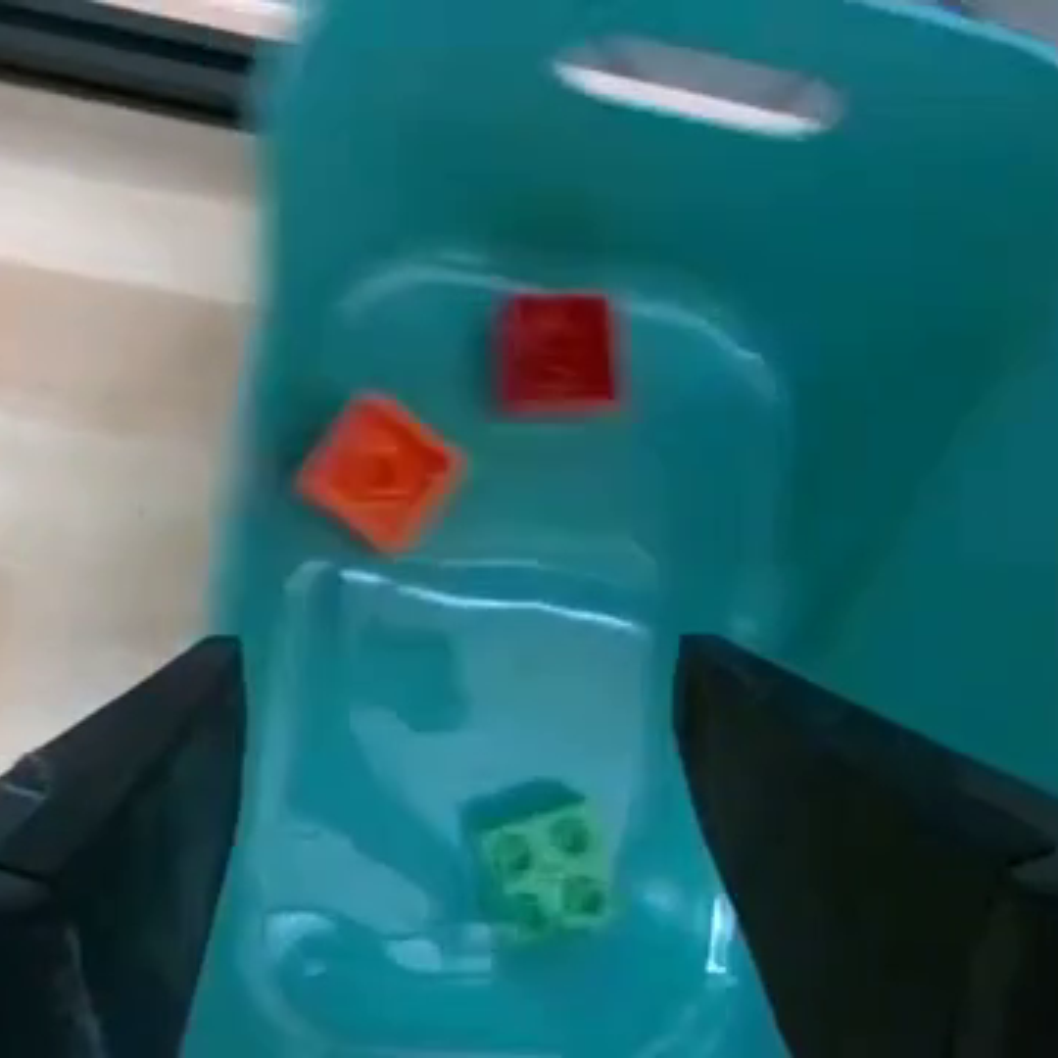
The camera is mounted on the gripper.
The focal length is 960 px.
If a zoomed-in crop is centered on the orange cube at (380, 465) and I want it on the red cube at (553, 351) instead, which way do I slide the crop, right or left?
right
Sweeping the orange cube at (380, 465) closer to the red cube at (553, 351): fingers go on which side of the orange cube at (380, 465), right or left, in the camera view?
left
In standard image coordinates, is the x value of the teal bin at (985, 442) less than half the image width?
no
